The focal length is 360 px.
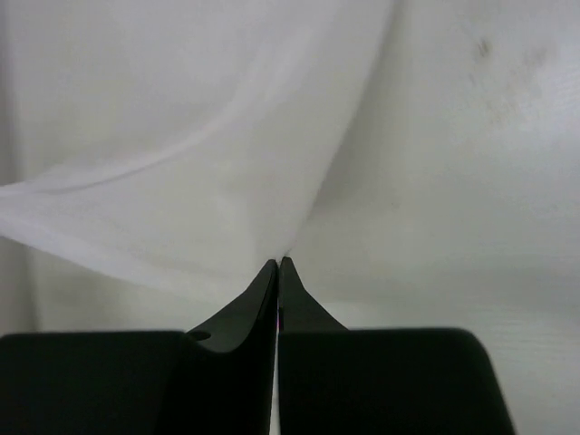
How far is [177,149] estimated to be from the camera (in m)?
0.375

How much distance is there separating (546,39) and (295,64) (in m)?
0.173

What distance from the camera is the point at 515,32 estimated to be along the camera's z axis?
0.705 feet

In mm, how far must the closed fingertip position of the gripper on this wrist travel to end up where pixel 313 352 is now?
117

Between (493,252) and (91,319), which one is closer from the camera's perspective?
(493,252)

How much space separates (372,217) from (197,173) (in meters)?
0.185

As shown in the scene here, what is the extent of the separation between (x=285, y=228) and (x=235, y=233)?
0.057m

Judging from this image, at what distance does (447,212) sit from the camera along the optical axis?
9.65 inches

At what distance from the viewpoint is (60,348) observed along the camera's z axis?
0.033 meters

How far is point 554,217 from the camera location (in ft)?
0.698

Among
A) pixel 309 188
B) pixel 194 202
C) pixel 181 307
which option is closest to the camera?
pixel 309 188

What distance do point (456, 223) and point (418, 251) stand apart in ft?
0.108

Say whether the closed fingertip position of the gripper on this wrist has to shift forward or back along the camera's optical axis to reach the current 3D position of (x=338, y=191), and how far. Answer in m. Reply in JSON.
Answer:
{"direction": "forward", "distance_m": 0.138}

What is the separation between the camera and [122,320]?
1.543ft

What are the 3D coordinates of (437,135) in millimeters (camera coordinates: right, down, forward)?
(100, -59, 244)

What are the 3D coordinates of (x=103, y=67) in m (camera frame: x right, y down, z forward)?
(-0.238, -0.194, 0.447)

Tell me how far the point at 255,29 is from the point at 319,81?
0.279ft

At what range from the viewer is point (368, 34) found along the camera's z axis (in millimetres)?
263

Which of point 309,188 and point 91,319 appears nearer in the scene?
point 309,188

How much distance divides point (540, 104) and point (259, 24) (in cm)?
23.0

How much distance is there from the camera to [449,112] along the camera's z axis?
9.40 inches

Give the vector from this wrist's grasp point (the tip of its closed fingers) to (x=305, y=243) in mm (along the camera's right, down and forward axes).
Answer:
(17, 0, 159)

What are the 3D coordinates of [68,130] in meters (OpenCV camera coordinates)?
(-0.321, -0.129, 0.508)

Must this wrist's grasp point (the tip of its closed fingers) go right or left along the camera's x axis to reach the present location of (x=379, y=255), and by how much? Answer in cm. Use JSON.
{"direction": "right", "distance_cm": 7.2}

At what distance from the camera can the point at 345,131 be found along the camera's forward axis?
0.280m

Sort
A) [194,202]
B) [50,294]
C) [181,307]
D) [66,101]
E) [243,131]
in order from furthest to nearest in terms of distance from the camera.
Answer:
[50,294] → [66,101] → [181,307] → [194,202] → [243,131]

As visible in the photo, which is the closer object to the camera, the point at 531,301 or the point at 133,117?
the point at 531,301
